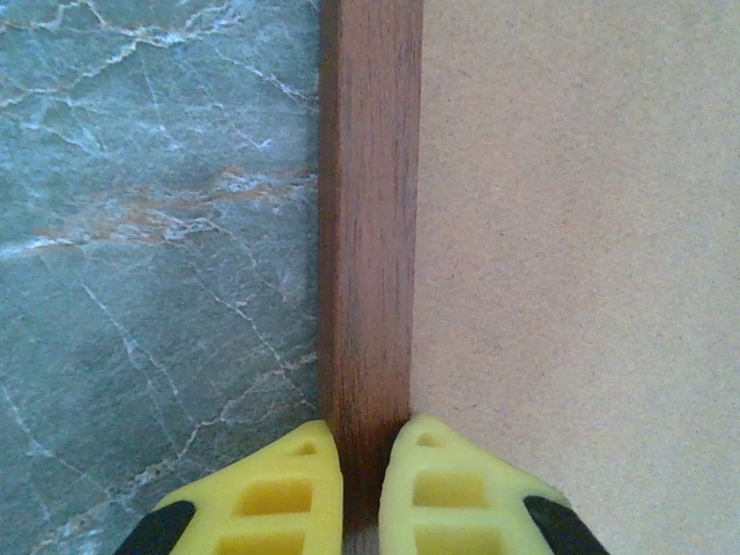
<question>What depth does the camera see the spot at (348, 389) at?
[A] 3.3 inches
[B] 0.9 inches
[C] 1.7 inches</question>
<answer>[A]</answer>
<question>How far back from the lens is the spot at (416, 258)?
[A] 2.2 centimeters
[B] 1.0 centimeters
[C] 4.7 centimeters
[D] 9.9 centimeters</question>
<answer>[D]</answer>
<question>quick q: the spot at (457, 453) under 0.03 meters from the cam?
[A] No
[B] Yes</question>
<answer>[A]</answer>
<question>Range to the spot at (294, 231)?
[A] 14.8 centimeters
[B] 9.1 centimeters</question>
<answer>[B]</answer>
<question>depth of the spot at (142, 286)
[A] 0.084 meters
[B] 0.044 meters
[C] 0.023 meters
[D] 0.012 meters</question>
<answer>[A]</answer>
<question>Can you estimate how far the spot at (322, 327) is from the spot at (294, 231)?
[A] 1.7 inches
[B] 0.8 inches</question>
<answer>[B]</answer>
